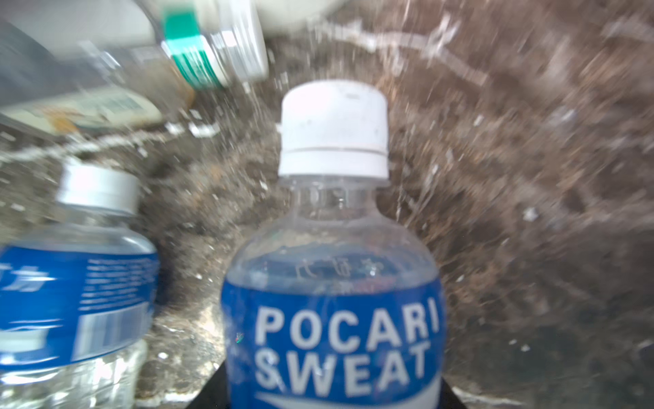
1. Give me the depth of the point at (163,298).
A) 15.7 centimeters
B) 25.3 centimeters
A
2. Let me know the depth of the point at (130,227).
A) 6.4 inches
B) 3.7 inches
A
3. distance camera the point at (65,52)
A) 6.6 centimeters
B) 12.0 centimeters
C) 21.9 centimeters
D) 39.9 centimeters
B
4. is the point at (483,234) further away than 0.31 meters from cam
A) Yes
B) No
B
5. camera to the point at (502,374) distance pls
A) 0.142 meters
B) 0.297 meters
A
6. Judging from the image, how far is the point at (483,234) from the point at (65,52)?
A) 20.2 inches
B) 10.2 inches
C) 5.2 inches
B
